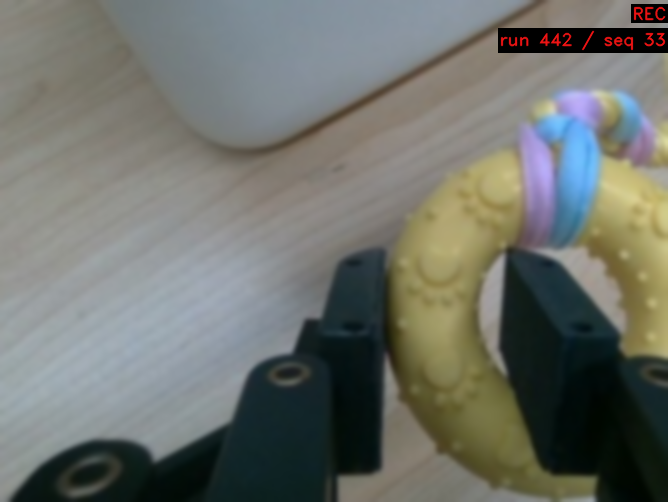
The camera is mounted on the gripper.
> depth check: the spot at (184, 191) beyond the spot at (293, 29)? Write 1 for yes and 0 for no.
1
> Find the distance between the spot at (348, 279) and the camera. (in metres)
Approximately 0.091 metres
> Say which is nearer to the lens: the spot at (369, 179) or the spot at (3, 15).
The spot at (369, 179)
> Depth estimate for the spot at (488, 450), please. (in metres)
Approximately 0.086 metres
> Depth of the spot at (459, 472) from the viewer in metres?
Approximately 0.175 metres
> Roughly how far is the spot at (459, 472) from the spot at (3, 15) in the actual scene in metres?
Approximately 0.298 metres
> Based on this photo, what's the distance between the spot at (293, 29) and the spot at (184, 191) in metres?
Approximately 0.086 metres
